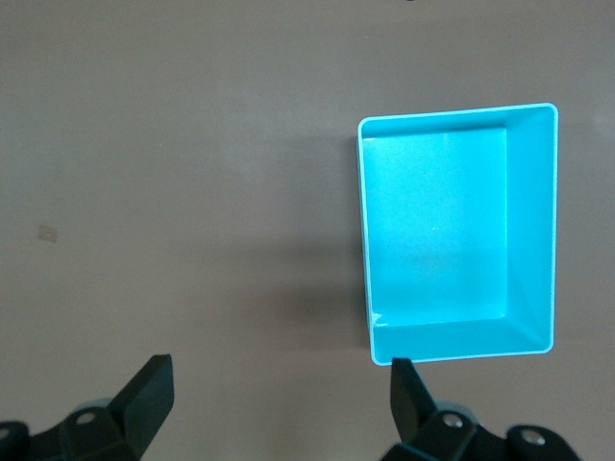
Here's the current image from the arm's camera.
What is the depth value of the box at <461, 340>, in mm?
529
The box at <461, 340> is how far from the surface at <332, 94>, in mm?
399
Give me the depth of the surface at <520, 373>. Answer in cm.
59.6
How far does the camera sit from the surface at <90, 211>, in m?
0.564
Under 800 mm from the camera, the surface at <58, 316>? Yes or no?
yes
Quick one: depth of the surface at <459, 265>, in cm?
56.8
